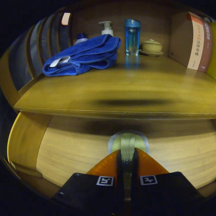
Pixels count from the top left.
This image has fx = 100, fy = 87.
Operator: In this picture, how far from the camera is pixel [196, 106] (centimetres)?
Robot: roughly 9.0 cm
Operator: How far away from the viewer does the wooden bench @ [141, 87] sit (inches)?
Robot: roughly 5.3 in
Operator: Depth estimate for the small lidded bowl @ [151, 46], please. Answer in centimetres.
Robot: roughly 25.3 cm
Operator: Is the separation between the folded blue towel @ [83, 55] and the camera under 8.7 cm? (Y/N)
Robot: N
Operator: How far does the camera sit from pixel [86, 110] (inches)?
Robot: roughly 4.5 in
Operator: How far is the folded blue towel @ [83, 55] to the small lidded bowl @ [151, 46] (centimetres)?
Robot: roughly 24.6 cm
